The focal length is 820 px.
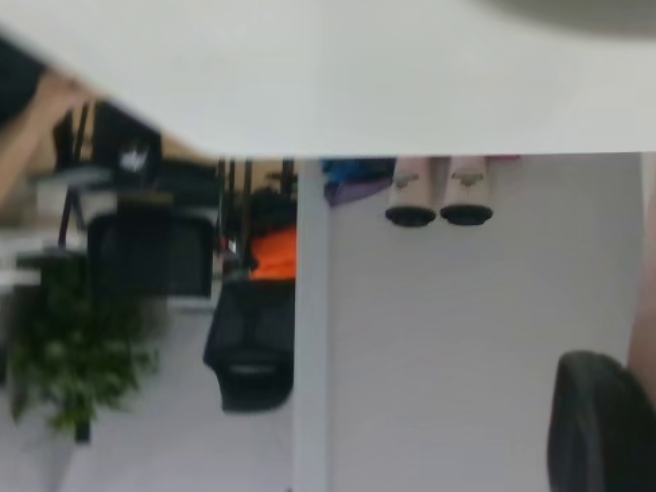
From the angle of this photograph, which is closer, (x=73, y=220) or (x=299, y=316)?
(x=299, y=316)

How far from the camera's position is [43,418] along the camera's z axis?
5205 mm

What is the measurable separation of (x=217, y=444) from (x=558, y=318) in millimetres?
3671

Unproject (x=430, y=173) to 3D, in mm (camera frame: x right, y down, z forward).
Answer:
(191, -136, 1528)

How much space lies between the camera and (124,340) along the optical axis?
202.13 inches

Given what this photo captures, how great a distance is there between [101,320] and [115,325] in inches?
3.46

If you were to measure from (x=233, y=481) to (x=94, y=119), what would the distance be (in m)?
3.653

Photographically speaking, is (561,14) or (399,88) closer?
(561,14)

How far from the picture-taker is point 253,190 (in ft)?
10.942

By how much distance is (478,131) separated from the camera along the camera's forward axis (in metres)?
0.578

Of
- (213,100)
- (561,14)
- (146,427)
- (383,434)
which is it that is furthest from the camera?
(146,427)

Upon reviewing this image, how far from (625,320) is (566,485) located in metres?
1.463

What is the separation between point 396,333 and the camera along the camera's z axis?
1606mm

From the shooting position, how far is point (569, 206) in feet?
5.002

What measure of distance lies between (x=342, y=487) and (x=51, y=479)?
4093mm

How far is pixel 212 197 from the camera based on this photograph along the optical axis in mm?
3050

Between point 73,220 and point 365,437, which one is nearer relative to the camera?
point 365,437

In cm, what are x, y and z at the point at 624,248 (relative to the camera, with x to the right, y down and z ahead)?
(53.8, 0.5, 149.8)

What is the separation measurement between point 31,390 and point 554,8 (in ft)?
17.423

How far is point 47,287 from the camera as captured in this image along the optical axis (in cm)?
518.5

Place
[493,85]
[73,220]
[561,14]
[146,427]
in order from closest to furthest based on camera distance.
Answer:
[561,14]
[493,85]
[73,220]
[146,427]

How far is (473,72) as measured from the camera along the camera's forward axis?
451mm

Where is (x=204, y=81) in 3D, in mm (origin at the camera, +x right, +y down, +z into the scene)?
(-73, -97, 487)
